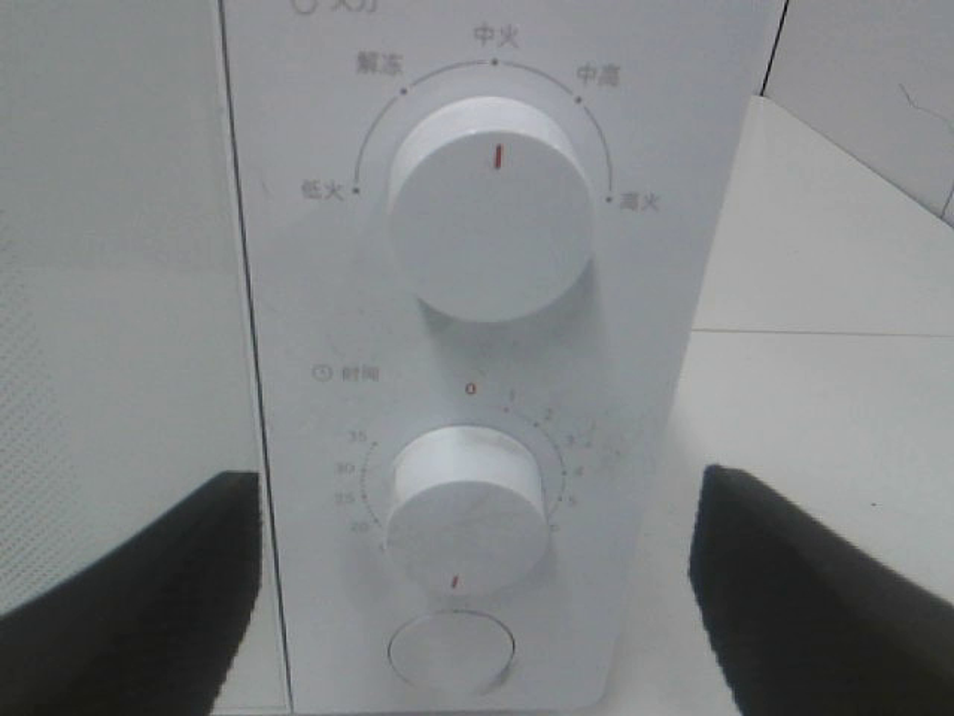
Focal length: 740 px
Input: With 1.8 centimetres more along my pointing direction, would I still be short of the timer knob at x=467, y=509? Return a boolean.
Output: True
Input: Work out how much the end effector should move sideways and vertically to point at the round button.
Output: Slide 0.7 centimetres to the left and 9.0 centimetres down.
Input: Which direction, up or down in its own view, must the hand go to point right at the power knob at x=489, y=208?
Output: Shift up.
Input: Along the line the hand is pointing, how far ahead of the fingertips does the power knob at x=489, y=208 lie?
Output: About 2.4 centimetres, forward only.
Input: Along the approach axis only, how far from the fingertips to the round button?
Output: Close to 6.6 centimetres.
